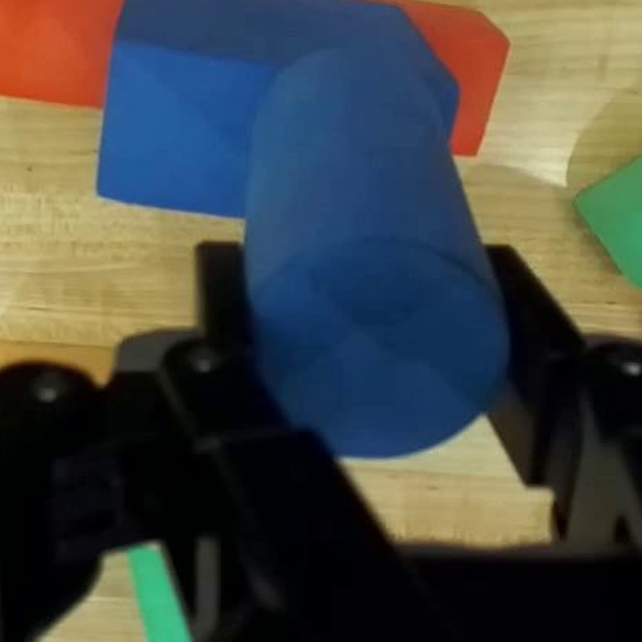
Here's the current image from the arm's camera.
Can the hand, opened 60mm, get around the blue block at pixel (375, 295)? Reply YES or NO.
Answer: YES.
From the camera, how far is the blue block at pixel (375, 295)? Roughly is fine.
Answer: ~0.14m.
